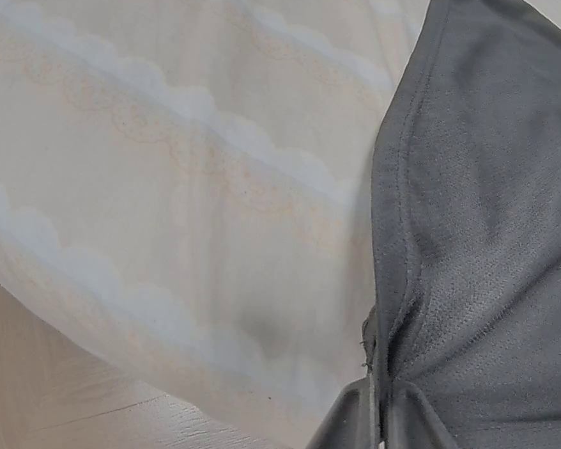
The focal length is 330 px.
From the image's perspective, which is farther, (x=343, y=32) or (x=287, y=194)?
(x=343, y=32)

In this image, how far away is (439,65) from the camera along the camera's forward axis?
0.175 meters

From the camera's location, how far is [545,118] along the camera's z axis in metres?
0.173

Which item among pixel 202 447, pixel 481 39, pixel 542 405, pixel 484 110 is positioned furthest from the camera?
pixel 202 447

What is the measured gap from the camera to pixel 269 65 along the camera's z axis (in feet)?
0.514

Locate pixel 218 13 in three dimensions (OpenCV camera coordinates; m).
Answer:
(-0.038, -0.109, 0.162)

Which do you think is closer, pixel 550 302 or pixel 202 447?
pixel 550 302

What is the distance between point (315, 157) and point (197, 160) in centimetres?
4.9

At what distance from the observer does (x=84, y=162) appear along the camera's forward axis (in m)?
0.125

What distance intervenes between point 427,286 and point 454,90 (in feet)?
0.402

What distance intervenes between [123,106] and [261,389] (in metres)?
0.123

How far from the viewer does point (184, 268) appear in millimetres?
120

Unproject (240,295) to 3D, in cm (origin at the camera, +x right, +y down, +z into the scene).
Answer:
(-1.5, 2.5, 12.0)

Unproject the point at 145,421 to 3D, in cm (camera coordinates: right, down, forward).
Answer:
(-21.1, 28.0, 45.1)

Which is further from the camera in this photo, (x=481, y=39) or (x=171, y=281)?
(x=481, y=39)

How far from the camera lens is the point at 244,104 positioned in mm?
145

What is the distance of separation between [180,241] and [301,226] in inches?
1.78

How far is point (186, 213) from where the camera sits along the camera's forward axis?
125mm

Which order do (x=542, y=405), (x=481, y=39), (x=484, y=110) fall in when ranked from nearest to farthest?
1. (x=542, y=405)
2. (x=484, y=110)
3. (x=481, y=39)

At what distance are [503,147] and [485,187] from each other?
0.037m

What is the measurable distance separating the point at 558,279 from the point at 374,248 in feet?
0.347

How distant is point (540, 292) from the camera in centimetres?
12.6

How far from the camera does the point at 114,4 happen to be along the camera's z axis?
0.153 metres
